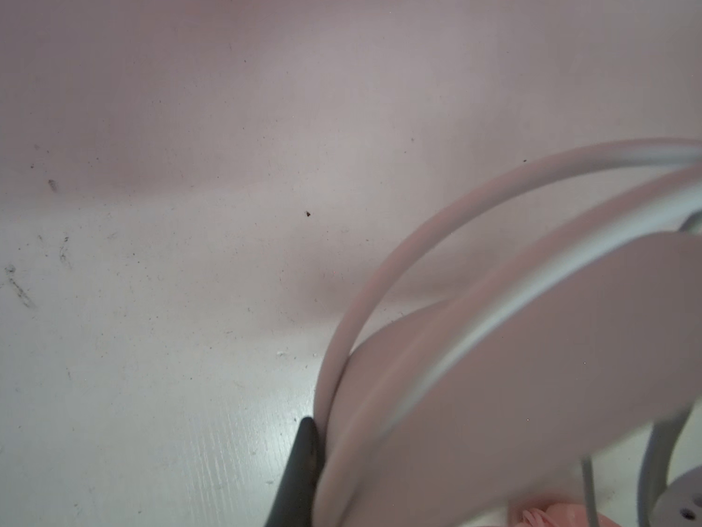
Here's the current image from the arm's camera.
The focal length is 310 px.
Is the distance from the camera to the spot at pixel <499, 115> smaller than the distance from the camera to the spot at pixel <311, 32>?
no
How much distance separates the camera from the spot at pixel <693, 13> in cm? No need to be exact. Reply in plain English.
The z-distance from the camera to the spot at pixel <693, 13> is 25 cm.
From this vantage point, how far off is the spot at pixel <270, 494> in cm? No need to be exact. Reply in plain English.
The depth of the spot at pixel <270, 494> is 20 cm.
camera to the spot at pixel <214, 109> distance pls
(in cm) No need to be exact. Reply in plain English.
From where the picture was taken, the spot at pixel <214, 109> is about 16 cm away.
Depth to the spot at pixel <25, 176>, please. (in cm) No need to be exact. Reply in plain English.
The spot at pixel <25, 176> has a depth from the camera of 14 cm.
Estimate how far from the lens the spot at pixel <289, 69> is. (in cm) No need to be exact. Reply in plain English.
The spot at pixel <289, 69> is at a depth of 17 cm.
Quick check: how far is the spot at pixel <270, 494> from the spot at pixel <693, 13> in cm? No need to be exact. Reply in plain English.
The spot at pixel <270, 494> and the spot at pixel <693, 13> are 43 cm apart.
